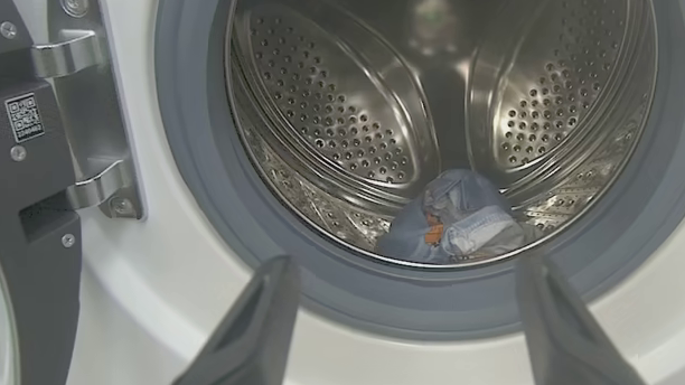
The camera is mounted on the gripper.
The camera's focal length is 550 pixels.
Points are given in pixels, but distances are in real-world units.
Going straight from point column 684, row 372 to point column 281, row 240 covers 29 centimetres.
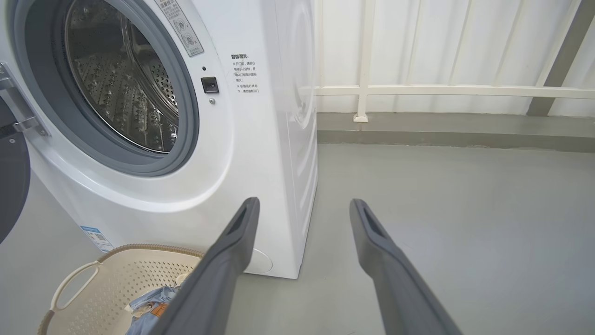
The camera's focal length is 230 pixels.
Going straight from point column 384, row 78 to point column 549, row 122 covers 73 centimetres.
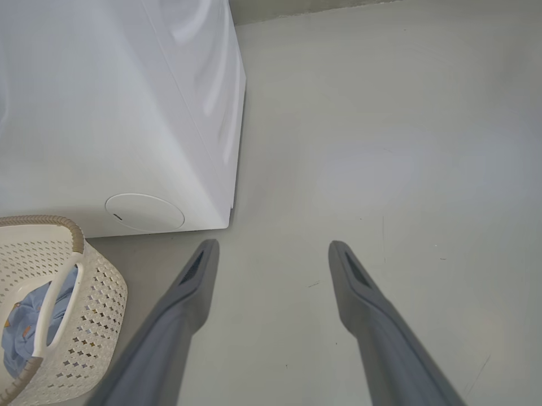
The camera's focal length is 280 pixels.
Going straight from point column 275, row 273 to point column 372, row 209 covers 17 centimetres.
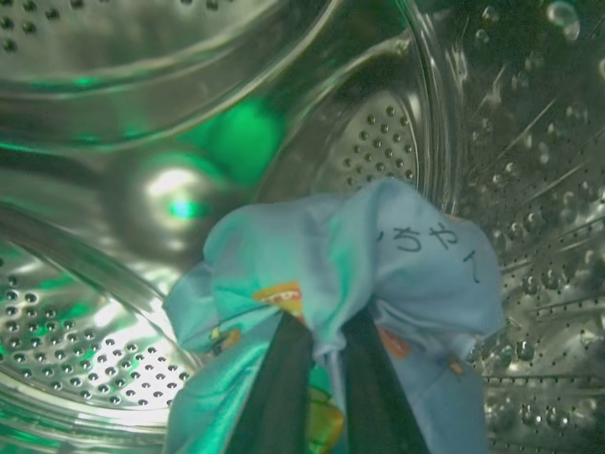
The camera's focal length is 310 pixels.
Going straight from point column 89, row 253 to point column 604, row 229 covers 38 centimetres.
